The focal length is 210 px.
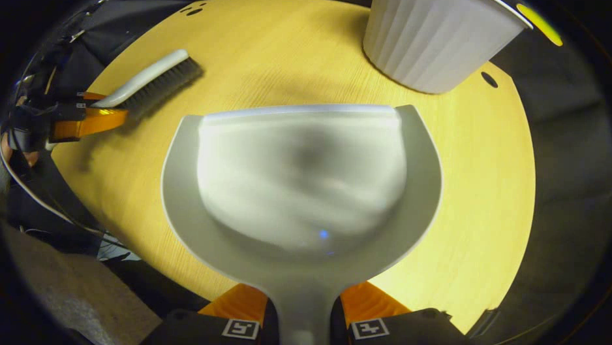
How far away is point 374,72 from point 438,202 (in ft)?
0.841

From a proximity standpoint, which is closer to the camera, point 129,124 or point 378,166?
point 378,166

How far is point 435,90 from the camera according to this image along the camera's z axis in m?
0.246

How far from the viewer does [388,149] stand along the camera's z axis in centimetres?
16.1

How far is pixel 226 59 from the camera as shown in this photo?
28.7cm

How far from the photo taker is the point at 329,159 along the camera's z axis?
162 millimetres

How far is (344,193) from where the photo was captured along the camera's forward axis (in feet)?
0.512

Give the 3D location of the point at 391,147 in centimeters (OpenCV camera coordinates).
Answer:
(7.1, -2.3, 16.1)

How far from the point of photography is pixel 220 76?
274 mm

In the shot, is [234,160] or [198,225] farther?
[234,160]

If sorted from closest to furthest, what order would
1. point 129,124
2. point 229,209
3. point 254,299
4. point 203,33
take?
1. point 254,299
2. point 229,209
3. point 129,124
4. point 203,33

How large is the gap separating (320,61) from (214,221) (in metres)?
0.291

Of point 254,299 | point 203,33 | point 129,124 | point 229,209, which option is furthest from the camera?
point 203,33

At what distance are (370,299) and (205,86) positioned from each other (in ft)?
1.135

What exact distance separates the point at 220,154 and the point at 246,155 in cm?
2.4

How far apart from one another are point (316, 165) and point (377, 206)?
0.059 meters

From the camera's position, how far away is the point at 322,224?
0.151 m

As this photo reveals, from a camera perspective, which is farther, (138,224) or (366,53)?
(366,53)

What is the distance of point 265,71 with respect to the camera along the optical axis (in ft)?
0.905

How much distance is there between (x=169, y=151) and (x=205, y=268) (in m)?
0.154

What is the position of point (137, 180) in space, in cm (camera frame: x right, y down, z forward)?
(-23.7, 1.1, 22.4)

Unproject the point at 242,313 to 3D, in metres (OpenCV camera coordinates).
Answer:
(-0.032, 0.080, 0.078)

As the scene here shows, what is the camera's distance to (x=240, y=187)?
16.0cm
